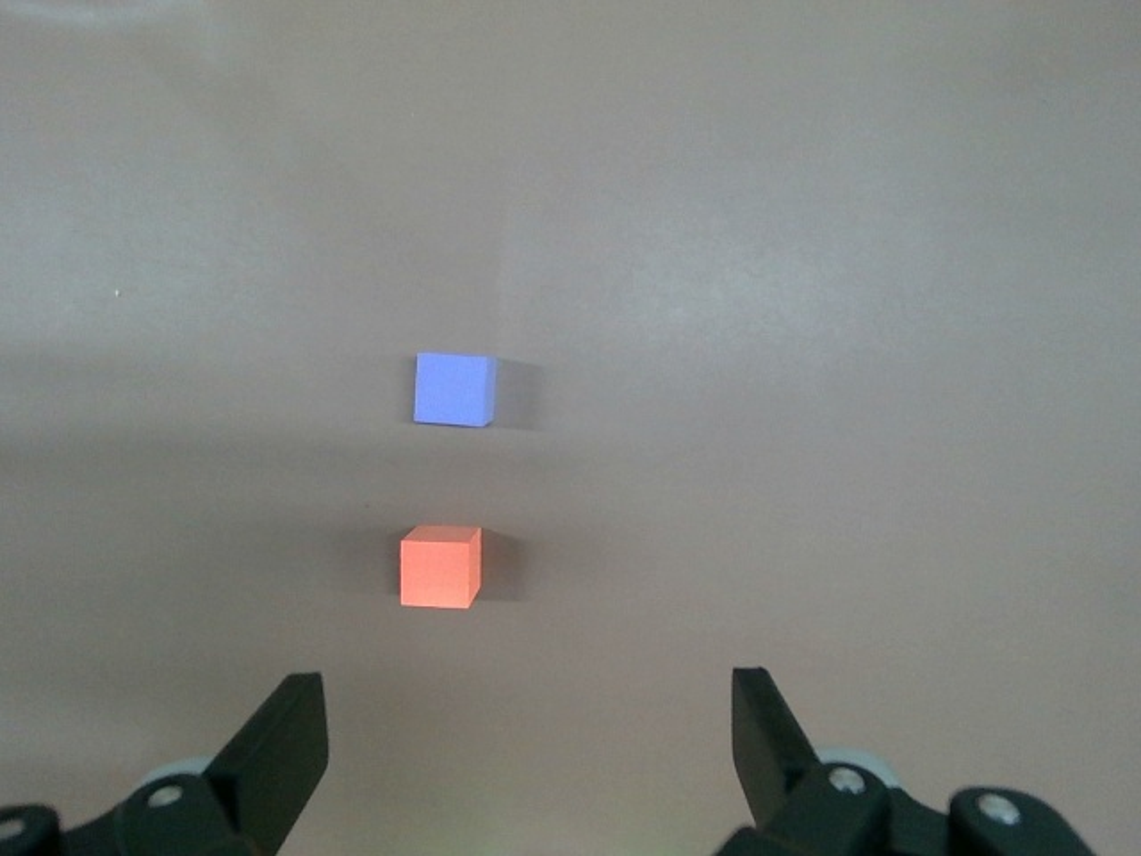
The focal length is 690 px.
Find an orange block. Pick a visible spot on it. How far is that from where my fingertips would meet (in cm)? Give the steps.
Where the fingertips would meet: pixel (529, 682), depth ≈ 16.4 cm
Orange block: pixel (437, 553), depth ≈ 61.3 cm
Forward = object depth − fingertip depth = 61.3 − 16.4 = 44.9 cm
Right of the fingertips ≈ -11.1 cm
Down from the fingertips ≈ 4.9 cm
Distance = √(forward² + right² + down²) = √(44.9² + (-11.1)² + 4.9²) = 46.5 cm
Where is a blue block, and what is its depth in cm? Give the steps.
Location: (453, 382)
Edge pixels: (415, 387), (495, 392)
Apparent span = √((495 − 415)² + (392 − 387)²) = 80 px
True span ≈ 6.9 cm
Distance = focal length × true span / apparent span = 690 × 6.9 / 80 = 59.5 cm
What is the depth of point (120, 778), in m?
0.728
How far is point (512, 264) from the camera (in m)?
0.640
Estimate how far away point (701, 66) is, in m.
0.610
